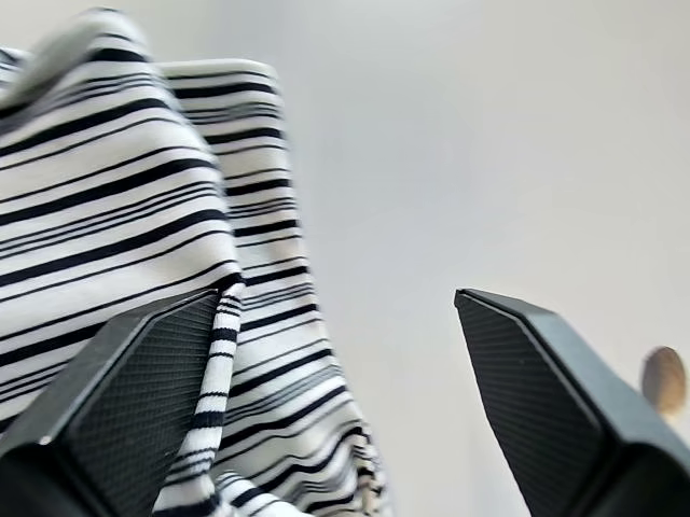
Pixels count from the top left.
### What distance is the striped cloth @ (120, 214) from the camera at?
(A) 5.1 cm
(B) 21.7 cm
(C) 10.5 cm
C

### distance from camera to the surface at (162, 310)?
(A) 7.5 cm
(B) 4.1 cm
A

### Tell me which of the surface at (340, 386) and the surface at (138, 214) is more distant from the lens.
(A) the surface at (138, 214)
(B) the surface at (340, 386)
B

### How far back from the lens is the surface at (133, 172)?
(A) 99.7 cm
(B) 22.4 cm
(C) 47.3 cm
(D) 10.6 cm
D

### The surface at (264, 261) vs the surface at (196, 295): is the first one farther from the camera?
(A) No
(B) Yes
B

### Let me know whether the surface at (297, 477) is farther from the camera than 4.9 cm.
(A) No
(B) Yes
B

